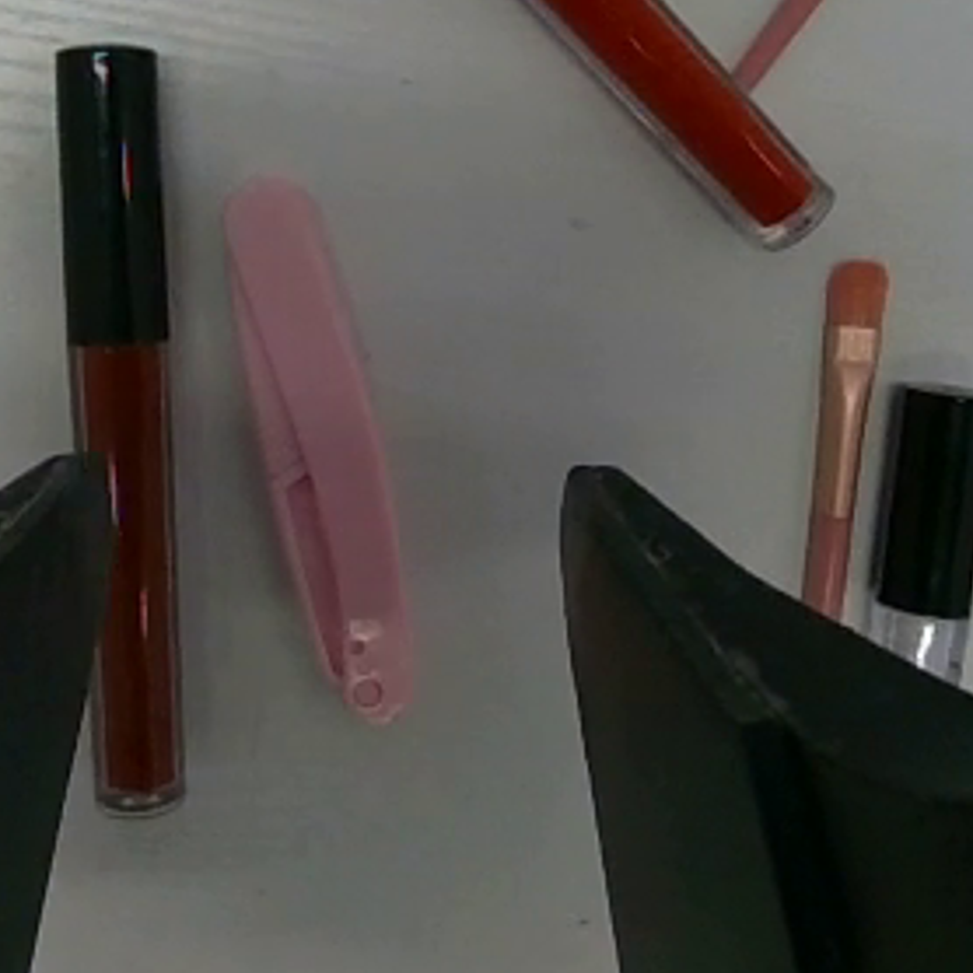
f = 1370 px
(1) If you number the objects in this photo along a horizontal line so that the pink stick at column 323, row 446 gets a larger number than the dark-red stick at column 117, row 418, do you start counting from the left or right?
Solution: left
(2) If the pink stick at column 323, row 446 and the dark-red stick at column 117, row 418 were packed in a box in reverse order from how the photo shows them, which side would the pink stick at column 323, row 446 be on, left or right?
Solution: left
